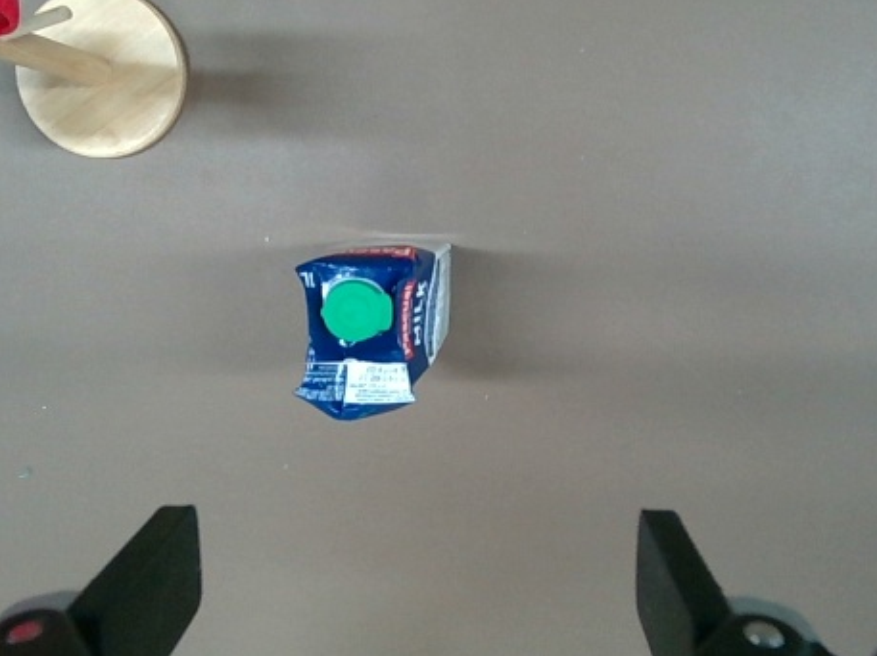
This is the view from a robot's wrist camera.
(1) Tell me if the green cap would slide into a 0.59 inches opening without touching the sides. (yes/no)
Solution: No
